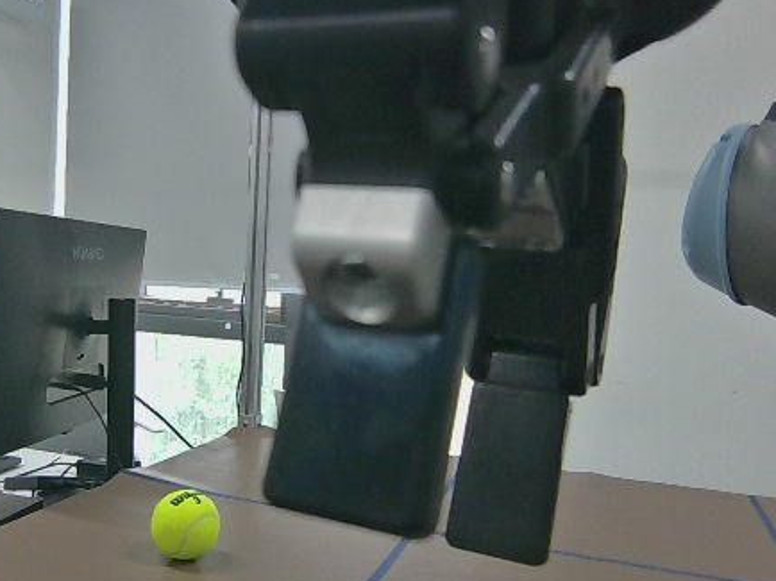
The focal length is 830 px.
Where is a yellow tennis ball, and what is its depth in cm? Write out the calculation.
Pixel: (185, 521)
Opposite edges: (185, 490), (185, 560)
Size in the image = 560 - 490 = 70 px
Real size ≈ 6.6 cm
Distance from the camera = focal length * real size / size in the image = 830 * 6.6 / 70 = 78.3 cm
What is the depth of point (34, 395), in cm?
111.2
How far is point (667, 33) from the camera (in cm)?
17.0
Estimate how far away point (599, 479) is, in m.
1.223
